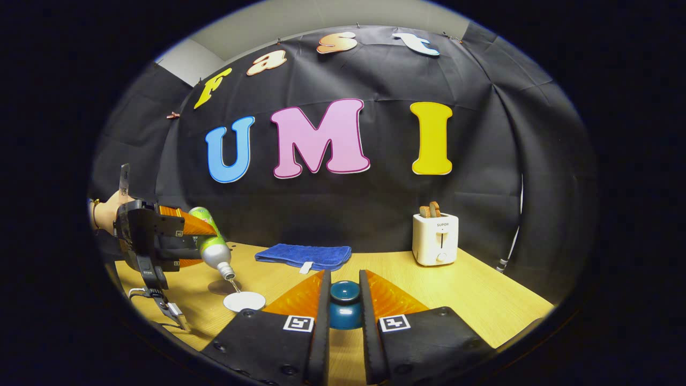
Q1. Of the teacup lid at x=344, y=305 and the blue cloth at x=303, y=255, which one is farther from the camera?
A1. blue cloth

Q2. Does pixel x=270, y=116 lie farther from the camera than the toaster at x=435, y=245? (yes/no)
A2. Yes.

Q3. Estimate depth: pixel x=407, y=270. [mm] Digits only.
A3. 469

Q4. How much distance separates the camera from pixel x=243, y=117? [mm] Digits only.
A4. 678

